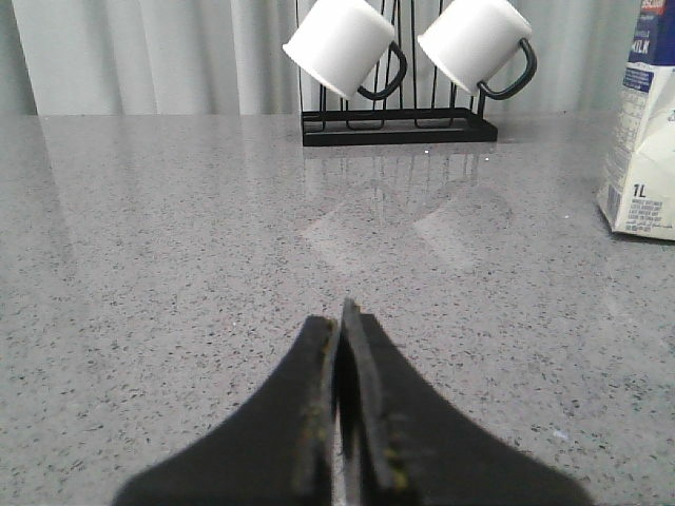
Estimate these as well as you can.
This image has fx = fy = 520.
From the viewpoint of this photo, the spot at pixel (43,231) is 37.8 cm away.
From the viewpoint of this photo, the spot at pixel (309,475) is 6.0 cm away.
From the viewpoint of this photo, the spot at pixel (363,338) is 10.5 cm away.
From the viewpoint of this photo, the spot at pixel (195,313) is 27.6 cm away.
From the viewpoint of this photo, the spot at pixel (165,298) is 29.1 cm away.
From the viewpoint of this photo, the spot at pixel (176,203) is 42.6 cm away.
